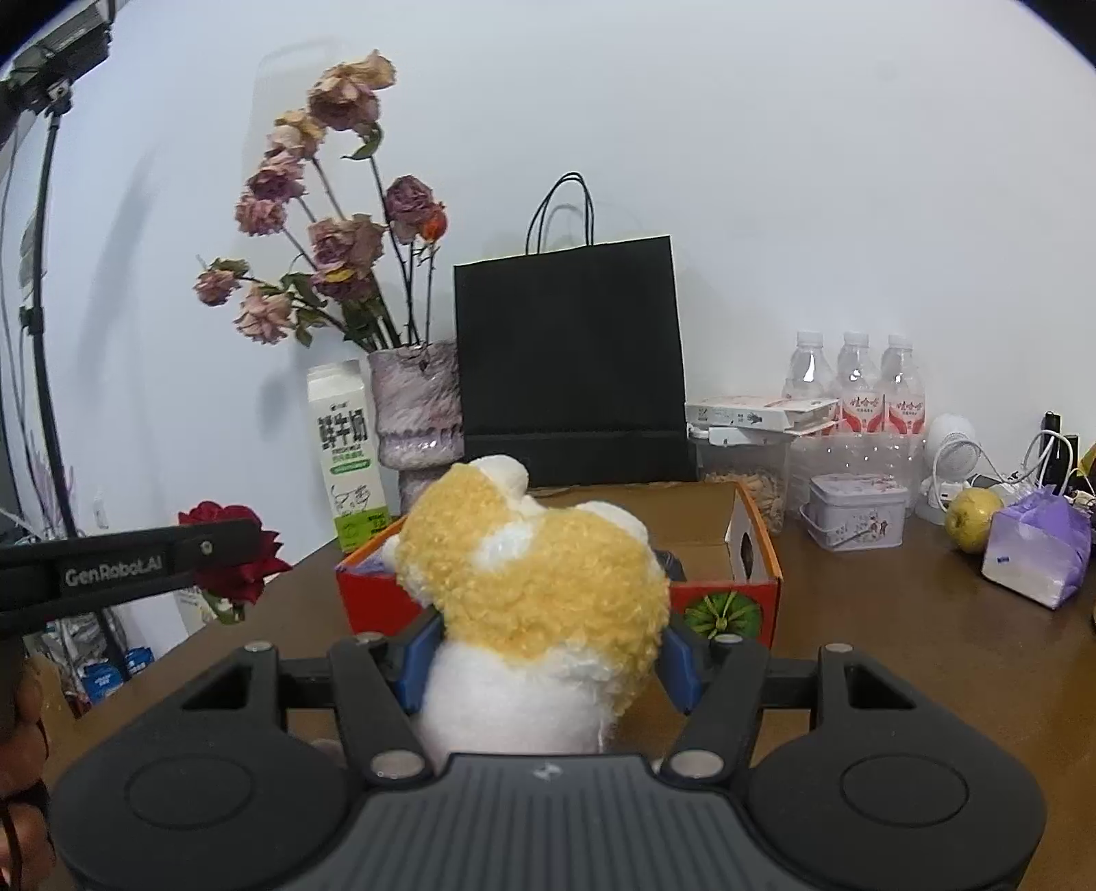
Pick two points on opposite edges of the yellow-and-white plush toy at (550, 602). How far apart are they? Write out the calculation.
Actual size ~ 5.5 cm
Endpoints: (444, 622), (666, 581)
Apparent size = sqrt((666 - 444)**2 + (622 - 581)**2) = 226 px
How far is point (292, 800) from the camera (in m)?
0.045
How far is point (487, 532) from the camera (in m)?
0.135
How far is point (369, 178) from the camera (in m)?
0.629
